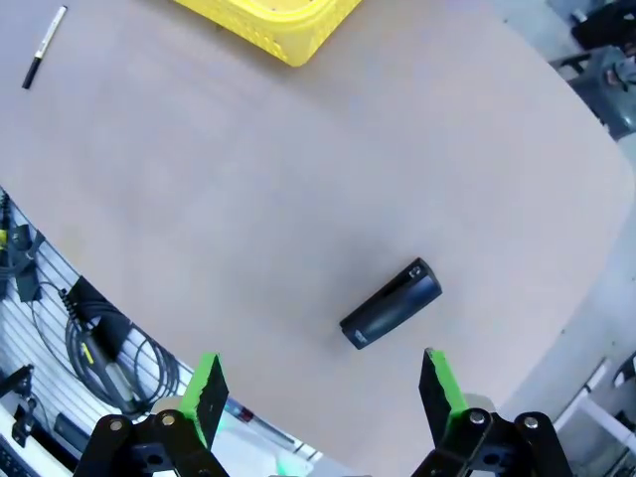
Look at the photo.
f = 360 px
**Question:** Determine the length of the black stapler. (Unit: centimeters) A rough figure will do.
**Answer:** 11 cm

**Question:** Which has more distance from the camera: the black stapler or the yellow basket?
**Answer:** the black stapler

